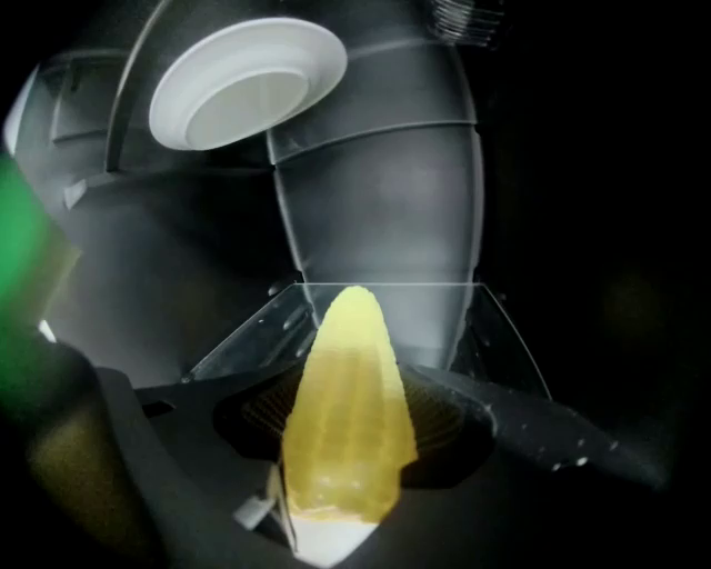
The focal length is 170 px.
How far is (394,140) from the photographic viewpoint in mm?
162

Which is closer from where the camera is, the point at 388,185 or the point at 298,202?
the point at 388,185

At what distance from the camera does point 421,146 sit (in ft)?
0.511

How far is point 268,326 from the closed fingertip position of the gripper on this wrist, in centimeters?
18.8

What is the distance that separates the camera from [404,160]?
17.0 cm

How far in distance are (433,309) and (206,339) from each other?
0.309 meters

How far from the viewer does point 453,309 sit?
0.230m

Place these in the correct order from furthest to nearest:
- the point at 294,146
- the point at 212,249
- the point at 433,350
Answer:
the point at 433,350 > the point at 294,146 > the point at 212,249

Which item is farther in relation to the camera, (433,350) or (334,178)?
(433,350)

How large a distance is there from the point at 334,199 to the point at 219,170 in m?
0.152

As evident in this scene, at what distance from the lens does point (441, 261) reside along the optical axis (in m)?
0.213

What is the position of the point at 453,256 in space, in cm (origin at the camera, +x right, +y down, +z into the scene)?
(12.9, -3.4, 20.4)

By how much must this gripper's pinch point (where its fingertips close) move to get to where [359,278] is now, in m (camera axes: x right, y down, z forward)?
(0.011, -0.059, 0.160)

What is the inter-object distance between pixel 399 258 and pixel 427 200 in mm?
85

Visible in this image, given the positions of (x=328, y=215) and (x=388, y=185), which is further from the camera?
(x=328, y=215)

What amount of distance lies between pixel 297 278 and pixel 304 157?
0.647 feet

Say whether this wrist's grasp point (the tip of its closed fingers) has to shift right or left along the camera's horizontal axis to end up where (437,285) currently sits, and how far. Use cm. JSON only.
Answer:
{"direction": "right", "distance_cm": 12.3}

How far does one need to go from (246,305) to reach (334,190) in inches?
7.90

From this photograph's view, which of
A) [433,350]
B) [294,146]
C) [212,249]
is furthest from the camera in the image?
[433,350]

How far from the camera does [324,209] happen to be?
0.231 m

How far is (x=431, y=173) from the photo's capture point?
16.8 cm

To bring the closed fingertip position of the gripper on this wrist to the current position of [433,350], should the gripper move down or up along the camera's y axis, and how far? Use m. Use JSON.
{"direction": "down", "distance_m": 0.069}

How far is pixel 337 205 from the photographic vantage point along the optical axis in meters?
0.222

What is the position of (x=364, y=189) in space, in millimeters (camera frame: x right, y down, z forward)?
(11, -120, 201)

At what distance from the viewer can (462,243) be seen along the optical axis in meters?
0.192

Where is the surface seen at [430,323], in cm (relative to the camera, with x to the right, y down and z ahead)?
(11.9, 6.8, 25.5)

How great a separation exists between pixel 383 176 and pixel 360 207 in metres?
0.050
